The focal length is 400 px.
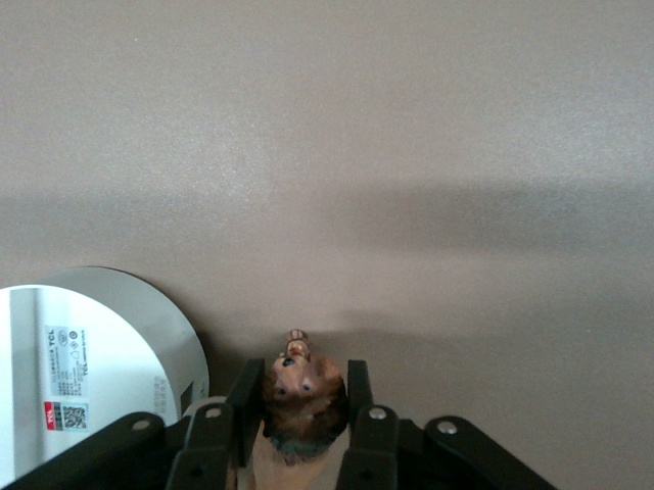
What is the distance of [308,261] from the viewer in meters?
0.192

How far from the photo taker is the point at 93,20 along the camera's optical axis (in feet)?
0.595

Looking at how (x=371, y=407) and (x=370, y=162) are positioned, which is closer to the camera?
(x=371, y=407)

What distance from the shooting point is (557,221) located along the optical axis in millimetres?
181

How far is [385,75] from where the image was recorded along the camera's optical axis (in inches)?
6.95

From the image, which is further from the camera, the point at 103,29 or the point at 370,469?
the point at 103,29

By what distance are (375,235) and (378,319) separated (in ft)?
0.135

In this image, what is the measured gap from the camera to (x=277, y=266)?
0.193 metres

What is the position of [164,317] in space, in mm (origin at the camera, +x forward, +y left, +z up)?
(187, 79, -33)

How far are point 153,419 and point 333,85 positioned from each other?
14.9 cm

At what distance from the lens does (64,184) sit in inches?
7.65

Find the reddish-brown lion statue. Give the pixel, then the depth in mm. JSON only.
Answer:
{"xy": [305, 395], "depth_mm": 132}

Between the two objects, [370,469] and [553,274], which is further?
[553,274]

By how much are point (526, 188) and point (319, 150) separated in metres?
0.097

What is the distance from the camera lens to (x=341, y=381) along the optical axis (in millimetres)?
149

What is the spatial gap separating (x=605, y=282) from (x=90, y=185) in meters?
0.252

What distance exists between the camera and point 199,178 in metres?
0.189

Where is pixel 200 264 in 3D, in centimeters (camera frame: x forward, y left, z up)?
(19.6, 6.4, -0.8)
